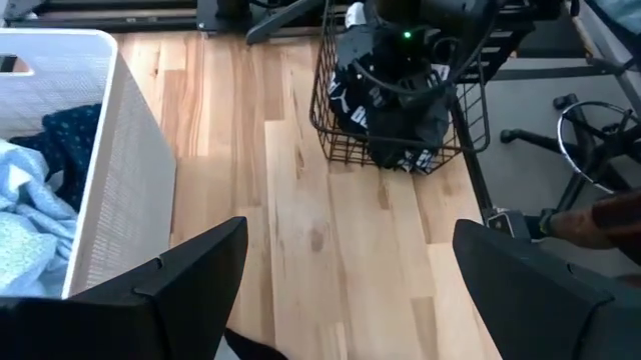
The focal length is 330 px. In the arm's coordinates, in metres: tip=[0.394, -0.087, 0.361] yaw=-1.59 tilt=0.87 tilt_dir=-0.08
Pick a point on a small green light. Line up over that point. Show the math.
Small green light: pixel (407, 36)
Going straight down, the gripper lands at: (311, 332)
Gap right in the image ≈ 0.098 m
Gap up in the image ≈ 0.301 m
Image right, in the arm's axes = (cos(yaw), sin(yaw)) = (cos(-1.59), sin(-1.59)) = (-0.019, -1.000)
Image up, in the arm's axes = (-sin(yaw), cos(yaw)) = (1.000, -0.019)
Move = gap right × image right + gap up × image up = 0.098 × (-0.019, -1.000) + 0.301 × (1.000, -0.019) = (0.299, -0.104) m
New position = tip + move = (0.394, -0.087) + (0.299, -0.104) = (0.693, -0.191) m
Distance to move = √(0.299² + (-0.104)²) = 0.317 m
Already lined up (within 0.02 m)? 0.317 ≥ 0.02, so no
